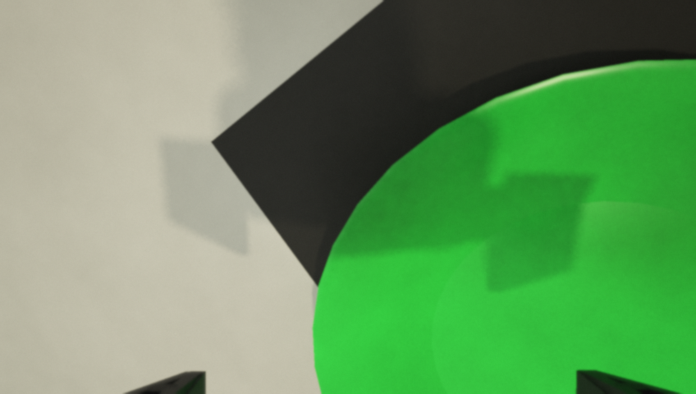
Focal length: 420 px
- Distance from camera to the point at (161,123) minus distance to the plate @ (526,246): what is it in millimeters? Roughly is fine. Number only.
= 24
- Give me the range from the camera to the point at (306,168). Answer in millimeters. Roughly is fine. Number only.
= 164
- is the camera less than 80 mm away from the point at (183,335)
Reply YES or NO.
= NO
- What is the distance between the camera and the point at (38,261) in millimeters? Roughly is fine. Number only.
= 213
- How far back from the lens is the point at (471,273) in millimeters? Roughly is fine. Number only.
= 157
